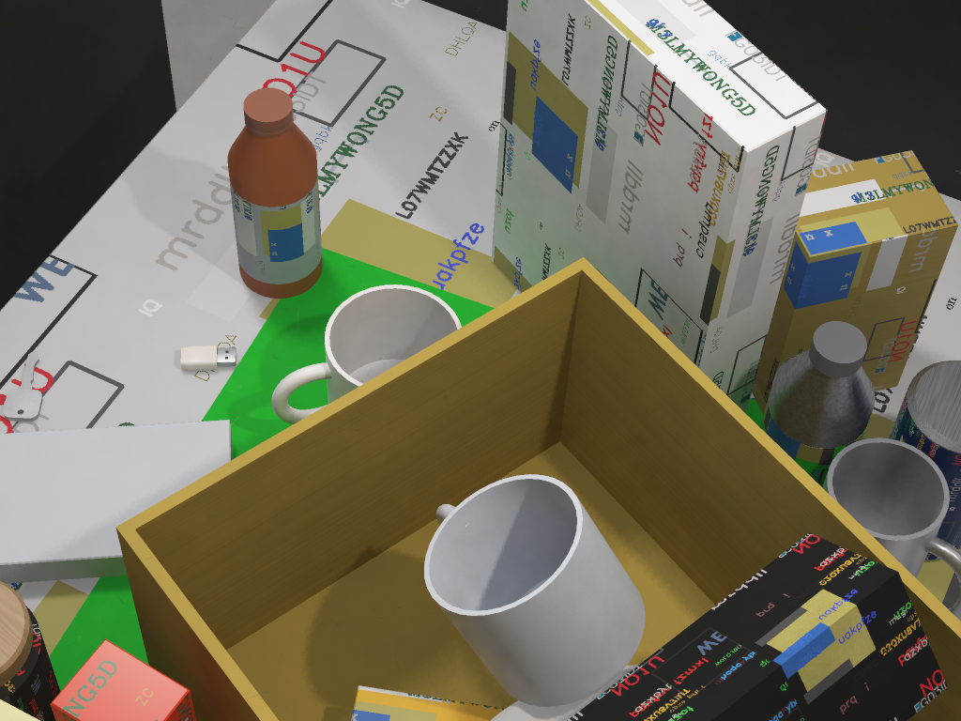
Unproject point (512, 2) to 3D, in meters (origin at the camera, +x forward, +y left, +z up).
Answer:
(1.013, -0.019, 0.207)

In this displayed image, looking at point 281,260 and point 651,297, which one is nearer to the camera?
point 651,297

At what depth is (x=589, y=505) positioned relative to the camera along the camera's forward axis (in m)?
1.08

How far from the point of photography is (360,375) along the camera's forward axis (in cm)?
113.2

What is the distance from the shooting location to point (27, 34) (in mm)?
1364

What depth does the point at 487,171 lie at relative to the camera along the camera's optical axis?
4.112 feet

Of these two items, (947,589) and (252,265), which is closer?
(947,589)

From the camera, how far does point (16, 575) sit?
102.6 cm

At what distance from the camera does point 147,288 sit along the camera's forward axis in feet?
3.86

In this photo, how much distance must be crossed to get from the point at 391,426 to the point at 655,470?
165 mm

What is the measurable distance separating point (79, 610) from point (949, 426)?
511 mm

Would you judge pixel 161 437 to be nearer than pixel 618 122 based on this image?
No

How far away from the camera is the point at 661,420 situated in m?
0.98

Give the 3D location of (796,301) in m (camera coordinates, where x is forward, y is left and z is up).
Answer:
(1.036, -0.187, 0.035)

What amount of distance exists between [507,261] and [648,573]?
24.7 centimetres

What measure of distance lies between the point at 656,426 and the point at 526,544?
10.3 centimetres

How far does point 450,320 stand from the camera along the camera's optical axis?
1.08 m
